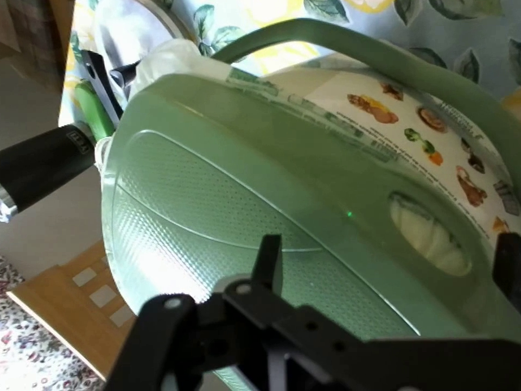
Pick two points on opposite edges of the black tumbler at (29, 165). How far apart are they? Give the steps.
Actual span ≈ 8.7 cm
Endpoints: (19, 143), (43, 197)
Apparent span = √((43 - 19)² + (197 - 143)²) = 59 px
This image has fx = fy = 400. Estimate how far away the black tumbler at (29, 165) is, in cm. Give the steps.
Distance from the camera = focal length · actual span / apparent span = 400 · 8.7 / 59 = 59.0 cm
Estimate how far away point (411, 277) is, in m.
0.150
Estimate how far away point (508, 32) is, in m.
0.262
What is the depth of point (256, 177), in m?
0.160
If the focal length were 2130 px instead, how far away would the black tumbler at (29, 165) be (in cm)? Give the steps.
Distance from the camera = focal length · actual span / apparent span = 2130 · 8.7 / 59 = 314.1 cm
